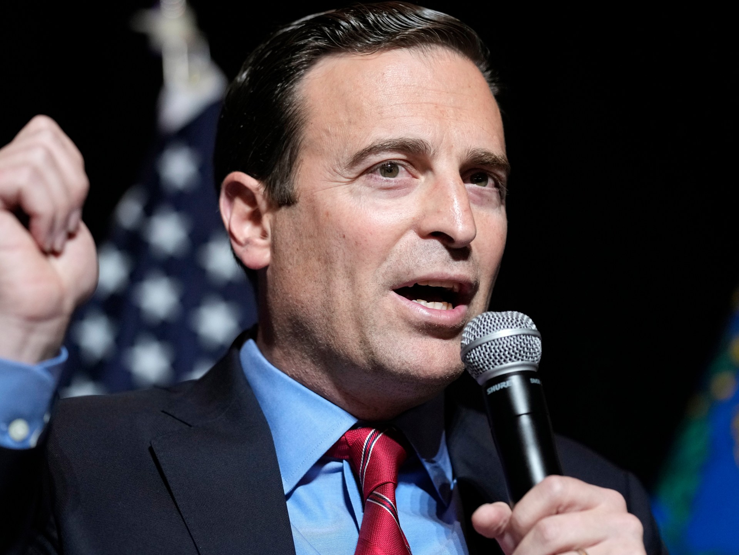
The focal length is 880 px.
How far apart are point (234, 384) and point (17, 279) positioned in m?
0.67

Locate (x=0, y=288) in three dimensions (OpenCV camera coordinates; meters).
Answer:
(-0.48, 0.01, 1.16)

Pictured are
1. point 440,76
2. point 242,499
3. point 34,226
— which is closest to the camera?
point 34,226

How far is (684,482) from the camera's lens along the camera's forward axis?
10.2ft

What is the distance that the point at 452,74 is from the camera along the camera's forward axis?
183cm

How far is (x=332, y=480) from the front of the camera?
165 centimetres

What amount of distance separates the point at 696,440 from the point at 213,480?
2.18 metres

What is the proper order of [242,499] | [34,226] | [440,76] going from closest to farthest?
1. [34,226]
2. [242,499]
3. [440,76]

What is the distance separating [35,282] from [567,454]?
4.18 feet

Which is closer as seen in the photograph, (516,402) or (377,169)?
(516,402)

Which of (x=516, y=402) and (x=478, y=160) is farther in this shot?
(x=478, y=160)

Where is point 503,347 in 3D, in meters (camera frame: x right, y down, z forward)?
(0.20, 0.10, 1.28)

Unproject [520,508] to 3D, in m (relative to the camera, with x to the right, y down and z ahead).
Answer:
(0.19, 0.30, 1.12)

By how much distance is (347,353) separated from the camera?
1.64 metres

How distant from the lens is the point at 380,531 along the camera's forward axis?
58.3 inches

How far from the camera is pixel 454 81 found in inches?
71.6

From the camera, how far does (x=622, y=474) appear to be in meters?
2.03

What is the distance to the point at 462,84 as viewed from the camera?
183cm

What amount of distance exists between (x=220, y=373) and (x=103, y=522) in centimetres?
47

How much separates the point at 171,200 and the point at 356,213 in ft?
5.10

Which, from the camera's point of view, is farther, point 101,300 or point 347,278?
point 101,300

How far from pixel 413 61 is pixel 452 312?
54cm

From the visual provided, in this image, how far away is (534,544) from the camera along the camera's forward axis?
111 cm
